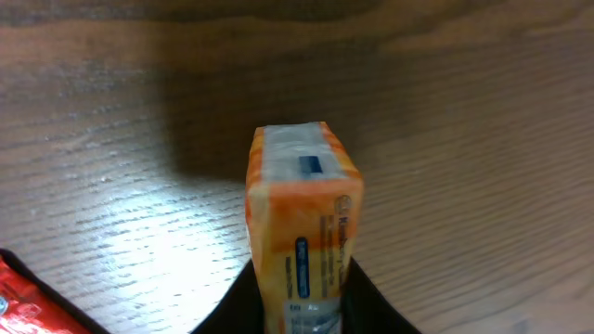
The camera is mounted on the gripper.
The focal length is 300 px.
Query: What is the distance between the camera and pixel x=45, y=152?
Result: Around 3.9 in.
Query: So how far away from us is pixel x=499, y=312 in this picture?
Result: That's 7.5 in.
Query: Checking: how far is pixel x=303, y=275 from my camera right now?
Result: About 2.6 in.
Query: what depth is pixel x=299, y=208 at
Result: Around 2.4 in.
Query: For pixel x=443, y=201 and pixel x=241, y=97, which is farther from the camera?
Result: Looks like pixel x=443, y=201.
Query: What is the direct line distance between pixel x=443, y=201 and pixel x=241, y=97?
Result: approx 4.4 in
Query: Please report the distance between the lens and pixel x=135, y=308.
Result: 4.9 in from the camera.
